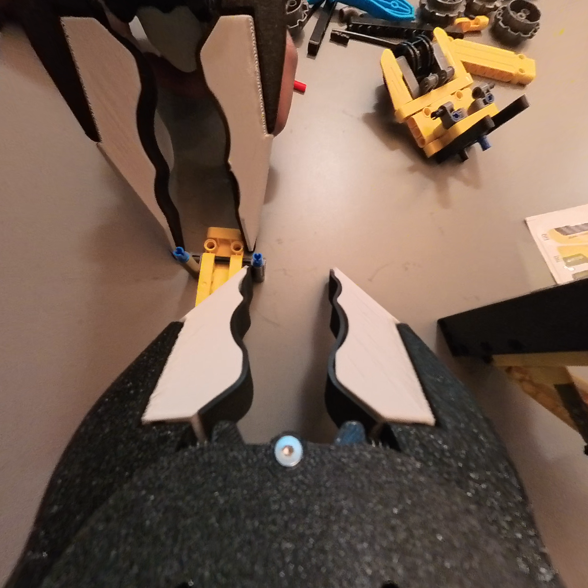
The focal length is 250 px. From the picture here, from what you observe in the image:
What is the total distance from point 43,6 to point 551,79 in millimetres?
355

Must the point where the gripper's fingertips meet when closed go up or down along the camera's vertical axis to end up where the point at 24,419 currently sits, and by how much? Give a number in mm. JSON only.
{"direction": "down", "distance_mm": 80}

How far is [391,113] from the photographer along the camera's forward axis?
197mm

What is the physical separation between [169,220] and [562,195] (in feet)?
0.924

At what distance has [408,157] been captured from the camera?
7.40 inches

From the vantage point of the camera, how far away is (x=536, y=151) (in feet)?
0.649

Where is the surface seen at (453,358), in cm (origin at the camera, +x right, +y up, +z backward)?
(9.9, -4.0, -15.4)

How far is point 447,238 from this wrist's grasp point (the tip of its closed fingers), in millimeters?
113

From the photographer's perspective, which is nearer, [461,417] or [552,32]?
[461,417]

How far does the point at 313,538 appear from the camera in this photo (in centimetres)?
4.1

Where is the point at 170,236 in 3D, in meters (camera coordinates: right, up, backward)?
(-0.069, 0.032, -0.138)

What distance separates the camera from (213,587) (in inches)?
1.44

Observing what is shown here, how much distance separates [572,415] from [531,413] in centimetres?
5.5

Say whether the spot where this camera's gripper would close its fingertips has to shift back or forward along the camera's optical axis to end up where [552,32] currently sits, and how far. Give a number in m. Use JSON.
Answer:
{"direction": "forward", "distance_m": 0.081}

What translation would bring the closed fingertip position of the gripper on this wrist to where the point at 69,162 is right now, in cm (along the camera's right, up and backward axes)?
(-15.1, 7.4, -1.3)

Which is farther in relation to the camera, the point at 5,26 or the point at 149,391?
the point at 5,26

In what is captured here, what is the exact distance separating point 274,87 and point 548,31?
31.8 centimetres

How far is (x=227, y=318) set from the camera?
9.4 centimetres

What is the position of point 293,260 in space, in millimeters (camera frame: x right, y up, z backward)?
(0, 22, -162)

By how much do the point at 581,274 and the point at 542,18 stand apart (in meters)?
0.263

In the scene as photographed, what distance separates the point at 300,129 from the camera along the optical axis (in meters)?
0.187

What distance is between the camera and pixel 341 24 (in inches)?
8.52

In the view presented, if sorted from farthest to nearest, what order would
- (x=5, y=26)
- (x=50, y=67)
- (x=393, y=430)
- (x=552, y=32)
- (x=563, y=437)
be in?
(x=552, y=32) → (x=5, y=26) → (x=563, y=437) → (x=50, y=67) → (x=393, y=430)

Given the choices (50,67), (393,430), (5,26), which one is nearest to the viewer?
(393,430)

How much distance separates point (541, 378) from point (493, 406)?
47mm

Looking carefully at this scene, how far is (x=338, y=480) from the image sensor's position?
4.7cm
